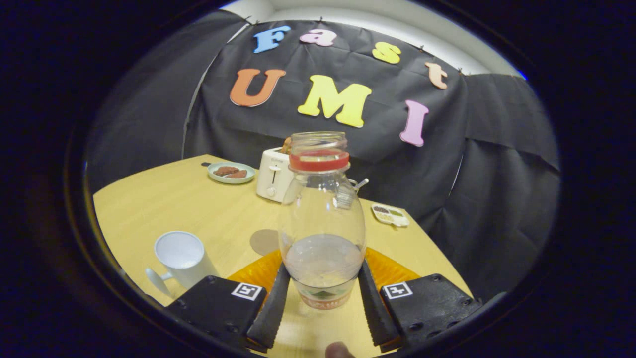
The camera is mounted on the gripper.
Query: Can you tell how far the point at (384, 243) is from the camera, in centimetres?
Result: 41.0 centimetres or so.
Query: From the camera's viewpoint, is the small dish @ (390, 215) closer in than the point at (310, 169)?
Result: nope
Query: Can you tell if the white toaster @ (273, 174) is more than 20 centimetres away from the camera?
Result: yep
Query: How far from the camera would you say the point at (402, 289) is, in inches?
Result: The point at (402, 289) sits about 2.4 inches away.
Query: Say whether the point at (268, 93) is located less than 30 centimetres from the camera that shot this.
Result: nope
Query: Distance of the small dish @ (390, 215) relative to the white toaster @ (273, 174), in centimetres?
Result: approx 44.3 centimetres
